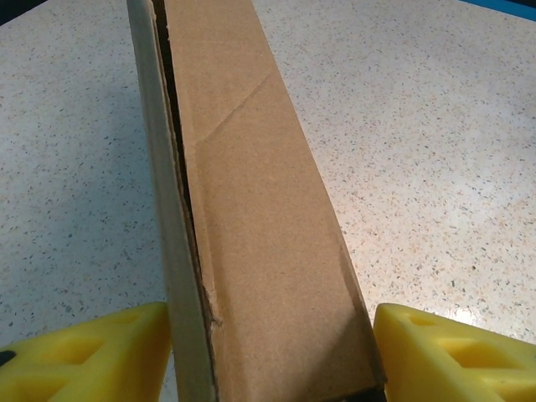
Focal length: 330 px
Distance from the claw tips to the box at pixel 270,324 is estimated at 0.4 inches.
